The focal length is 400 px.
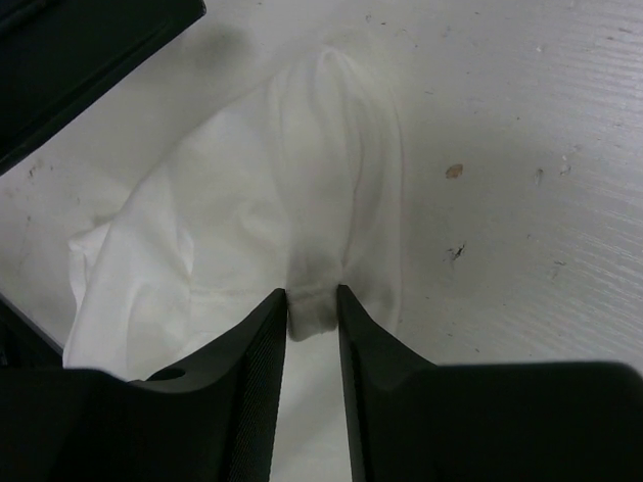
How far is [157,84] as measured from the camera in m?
0.19

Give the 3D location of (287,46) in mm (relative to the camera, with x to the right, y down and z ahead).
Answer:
(-13, -72, 149)

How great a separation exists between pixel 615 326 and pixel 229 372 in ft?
0.36

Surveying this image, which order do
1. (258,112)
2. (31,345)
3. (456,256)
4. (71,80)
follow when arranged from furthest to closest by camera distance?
(31,345), (258,112), (456,256), (71,80)

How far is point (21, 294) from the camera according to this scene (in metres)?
0.31

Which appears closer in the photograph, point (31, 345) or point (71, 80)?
point (71, 80)

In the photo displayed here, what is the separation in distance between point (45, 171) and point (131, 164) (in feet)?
0.29

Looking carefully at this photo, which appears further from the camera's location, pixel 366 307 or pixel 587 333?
pixel 366 307

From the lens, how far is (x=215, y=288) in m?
0.18

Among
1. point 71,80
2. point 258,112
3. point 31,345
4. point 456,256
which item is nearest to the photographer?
point 71,80

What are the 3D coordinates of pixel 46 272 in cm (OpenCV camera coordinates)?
(-19.3, 2.2, 28.0)

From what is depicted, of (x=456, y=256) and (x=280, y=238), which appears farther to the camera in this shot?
(x=280, y=238)

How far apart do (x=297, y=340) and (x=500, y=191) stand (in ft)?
0.31

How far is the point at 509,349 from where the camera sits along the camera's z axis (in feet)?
0.43

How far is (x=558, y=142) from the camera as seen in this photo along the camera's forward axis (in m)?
0.11

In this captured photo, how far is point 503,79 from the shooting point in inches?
4.57

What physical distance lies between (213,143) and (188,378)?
11.7 centimetres

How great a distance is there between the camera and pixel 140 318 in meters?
0.21

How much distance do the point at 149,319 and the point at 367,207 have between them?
0.13 m

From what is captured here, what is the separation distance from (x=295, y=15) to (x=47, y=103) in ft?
0.28

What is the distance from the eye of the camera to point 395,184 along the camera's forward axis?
138 millimetres

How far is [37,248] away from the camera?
27.9 centimetres

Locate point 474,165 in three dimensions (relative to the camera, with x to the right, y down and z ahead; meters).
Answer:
(0.048, -0.023, 0.125)
